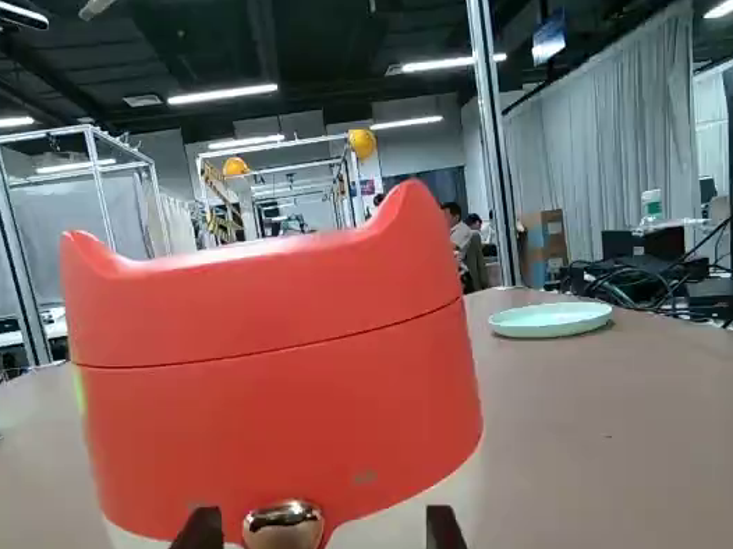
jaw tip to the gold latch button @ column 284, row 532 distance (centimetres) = 2.7
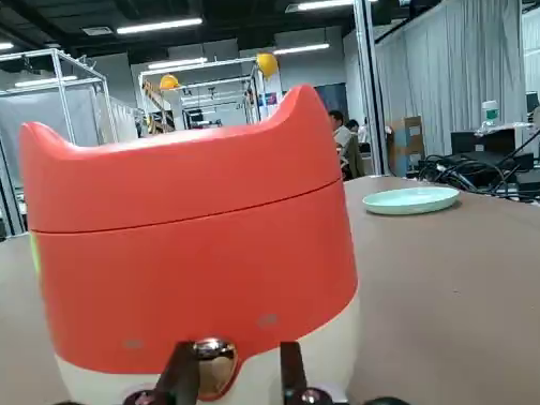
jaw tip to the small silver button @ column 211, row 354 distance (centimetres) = 1.8
